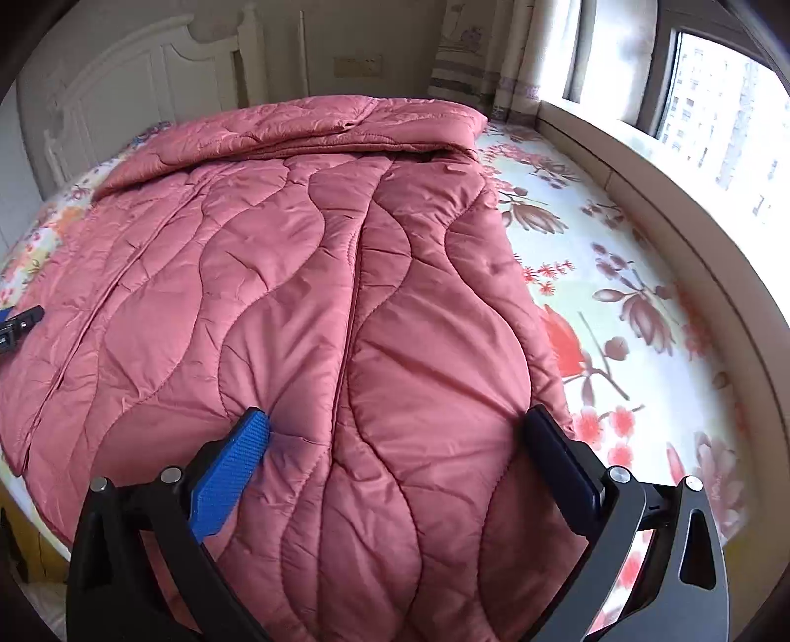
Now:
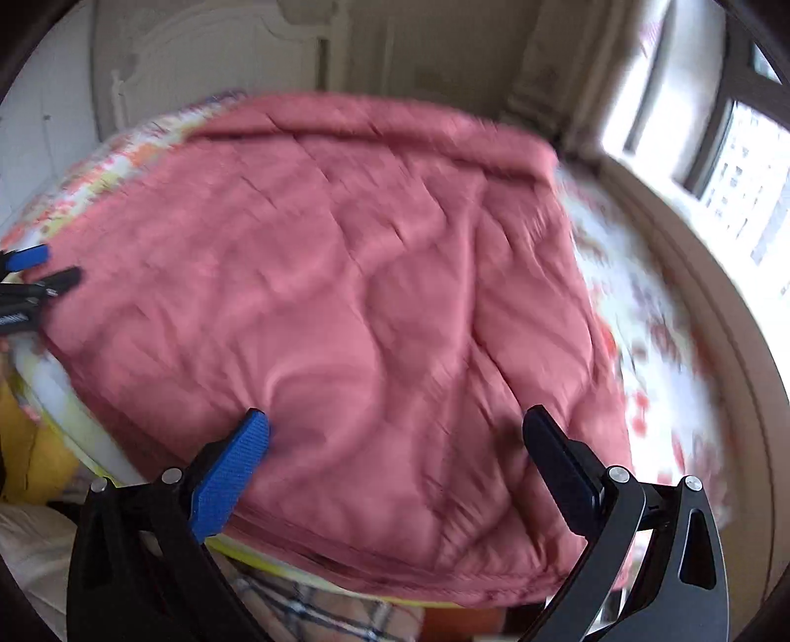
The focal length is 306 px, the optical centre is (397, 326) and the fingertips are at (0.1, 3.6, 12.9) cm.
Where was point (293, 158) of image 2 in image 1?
[179, 197]
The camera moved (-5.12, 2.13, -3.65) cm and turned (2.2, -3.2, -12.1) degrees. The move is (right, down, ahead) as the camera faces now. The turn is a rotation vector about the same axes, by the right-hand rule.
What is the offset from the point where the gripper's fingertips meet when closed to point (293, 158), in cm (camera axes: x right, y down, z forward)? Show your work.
Same point in image 1: (179, 197)
Lens distortion: too large to triangulate
Depth by eye ≈ 23.4 cm
Right of the camera ≈ -9.4 cm
Down from the camera ≈ -15.1 cm
From the fingertips = (right, down, depth) − fingertips = (-9.4, -15.1, 23.4) − (0.1, 3.6, 12.9) = (-9.5, -18.7, 10.5) cm
Between the fingers? no
